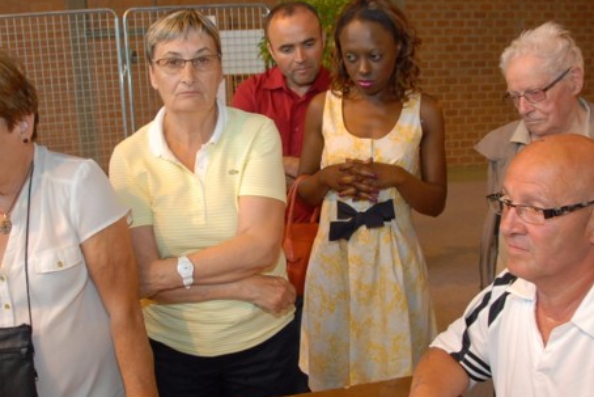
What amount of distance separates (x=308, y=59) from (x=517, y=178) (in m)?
1.75

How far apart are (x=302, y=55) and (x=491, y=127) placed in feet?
23.2

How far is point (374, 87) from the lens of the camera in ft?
7.54

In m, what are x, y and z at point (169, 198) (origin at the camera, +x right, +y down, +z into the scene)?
(-0.35, 0.00, 1.80)

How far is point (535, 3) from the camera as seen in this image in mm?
9373

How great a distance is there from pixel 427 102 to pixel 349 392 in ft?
3.74

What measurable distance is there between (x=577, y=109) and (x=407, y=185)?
620 millimetres

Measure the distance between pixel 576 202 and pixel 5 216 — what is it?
128 cm

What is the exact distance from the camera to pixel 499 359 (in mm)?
1571

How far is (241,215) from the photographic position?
1817mm

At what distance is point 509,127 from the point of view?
2.44m

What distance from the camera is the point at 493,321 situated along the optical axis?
1.58m

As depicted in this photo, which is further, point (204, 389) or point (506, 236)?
point (204, 389)

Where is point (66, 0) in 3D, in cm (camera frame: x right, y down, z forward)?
(-270, -231, 772)

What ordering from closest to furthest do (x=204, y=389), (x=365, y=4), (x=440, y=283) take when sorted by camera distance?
(x=204, y=389), (x=365, y=4), (x=440, y=283)

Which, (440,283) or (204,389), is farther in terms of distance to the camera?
(440,283)

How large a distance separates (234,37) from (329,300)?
2770 millimetres

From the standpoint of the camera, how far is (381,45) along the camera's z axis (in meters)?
2.27

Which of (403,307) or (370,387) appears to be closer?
(370,387)

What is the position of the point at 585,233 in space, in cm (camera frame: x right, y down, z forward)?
(58, 7, 137)

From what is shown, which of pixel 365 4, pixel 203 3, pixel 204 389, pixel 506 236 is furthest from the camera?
pixel 203 3

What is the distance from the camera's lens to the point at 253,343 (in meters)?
1.87

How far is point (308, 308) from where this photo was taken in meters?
2.44
